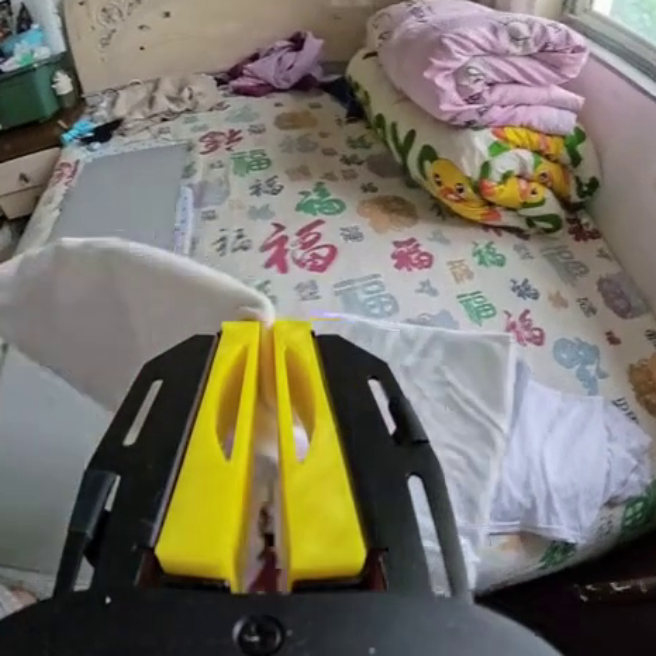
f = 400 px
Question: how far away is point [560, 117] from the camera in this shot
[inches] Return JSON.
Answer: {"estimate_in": 48.4}

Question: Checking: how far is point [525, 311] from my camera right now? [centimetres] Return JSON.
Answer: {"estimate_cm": 127.4}

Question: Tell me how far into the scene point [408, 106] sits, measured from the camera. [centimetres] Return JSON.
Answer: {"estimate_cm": 141.8}

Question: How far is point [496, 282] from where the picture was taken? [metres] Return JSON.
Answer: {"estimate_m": 1.338}

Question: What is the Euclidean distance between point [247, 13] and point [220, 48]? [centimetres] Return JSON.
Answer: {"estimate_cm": 27.6}

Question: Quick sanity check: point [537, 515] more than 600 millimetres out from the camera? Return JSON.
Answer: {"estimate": true}

